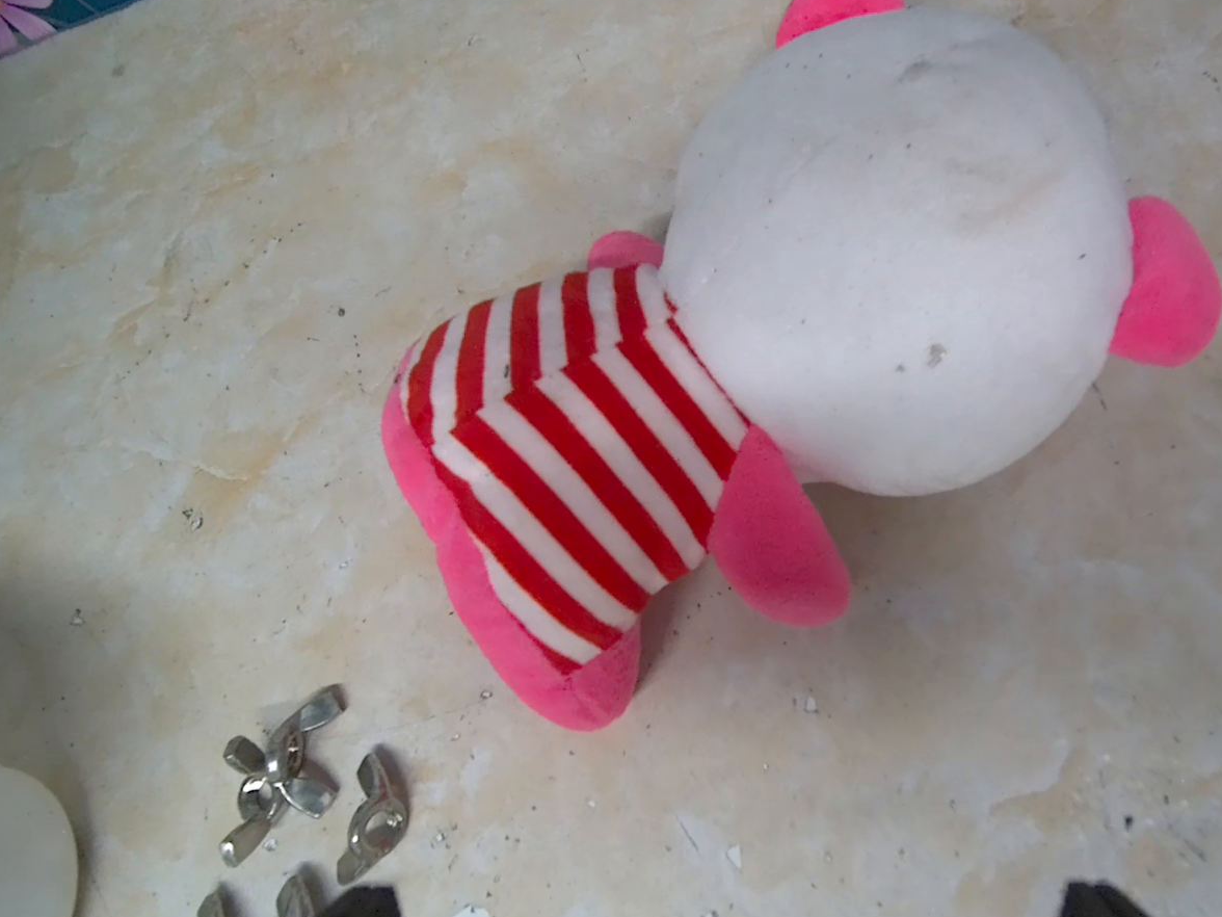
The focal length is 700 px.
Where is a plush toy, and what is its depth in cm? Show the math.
Location: (909, 270)
Edge pixels: (444, 576), (1092, 104)
Span in the image = √((1092 − 444)² + (576 − 104)²) = 802 px
True span ≈ 16.9 cm
Distance = focal length × true span / span in the image = 700 × 16.9 / 802 = 14.8 cm
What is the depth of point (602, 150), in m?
0.258
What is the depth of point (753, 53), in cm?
25.6
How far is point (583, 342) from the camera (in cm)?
15.5
